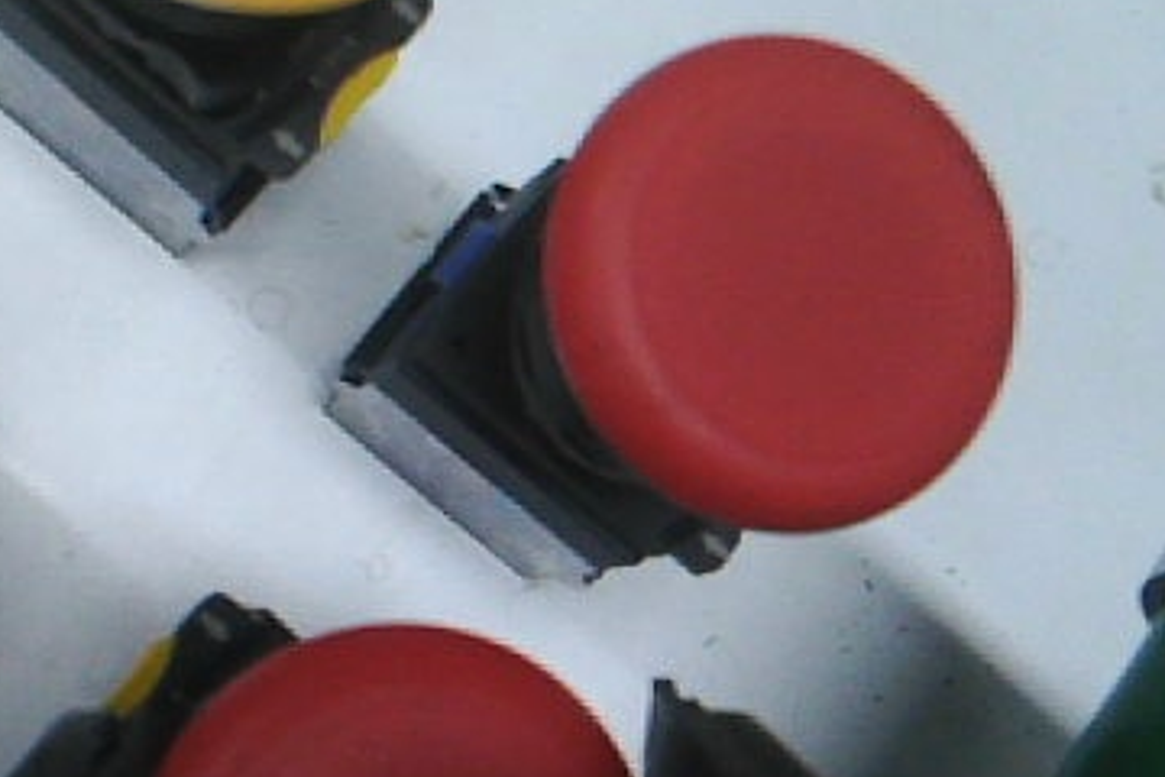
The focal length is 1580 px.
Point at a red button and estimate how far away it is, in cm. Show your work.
Pixel: (775, 250)
Edges: (608, 110), (953, 455)
Size in the image = √((953 − 608)² + (455 − 110)²) = 488 px
Actual size ≈ 3.8 cm
Distance from the camera = focal length × actual size / size in the image = 1580 × 3.8 / 488 = 12.3 cm
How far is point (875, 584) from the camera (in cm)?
20.2
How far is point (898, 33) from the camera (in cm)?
21.3
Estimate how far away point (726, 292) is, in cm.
11.8
